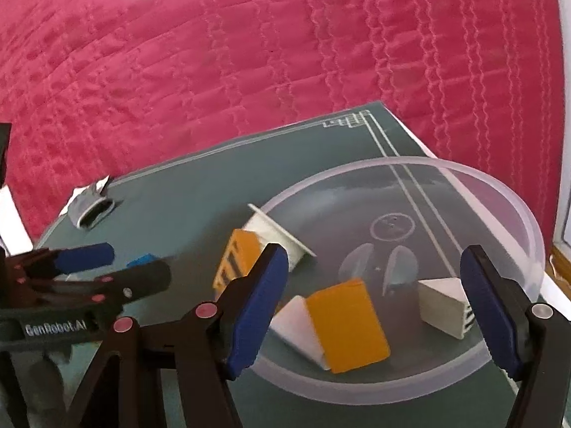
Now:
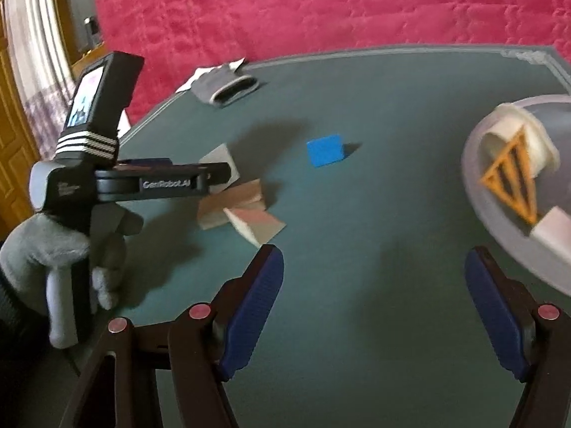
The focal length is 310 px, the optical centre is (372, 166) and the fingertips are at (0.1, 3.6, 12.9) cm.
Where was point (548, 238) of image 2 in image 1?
[282, 331]
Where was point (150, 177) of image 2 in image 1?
[31, 320]
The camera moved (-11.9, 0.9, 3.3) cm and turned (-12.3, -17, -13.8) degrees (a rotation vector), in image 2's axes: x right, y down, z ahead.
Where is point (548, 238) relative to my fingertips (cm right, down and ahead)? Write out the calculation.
Same point in image 1: (282, 331)
Lens distortion: too large to triangulate
Estimated depth: about 15.1 cm
Right of the camera: about 10.0 cm
Down from the camera: about 4.1 cm
Offset = (right, down, depth) - fingertips = (10.0, 4.1, 15.1) - (0.1, 3.6, 12.9) = (9.9, 0.5, 2.2) cm
Between the fingers? no
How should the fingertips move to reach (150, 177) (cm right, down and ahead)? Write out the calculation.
Same point in image 1: (31, 320)
Lens distortion: too large to triangulate
Estimated depth: about 16.1 cm
Right of the camera: about -14.3 cm
Down from the camera: about 0.7 cm
Offset = (right, down, depth) - fingertips = (-14.3, 0.7, 16.1) - (0.1, 3.6, 12.9) = (-14.4, -2.9, 3.2) cm
Between the fingers? no
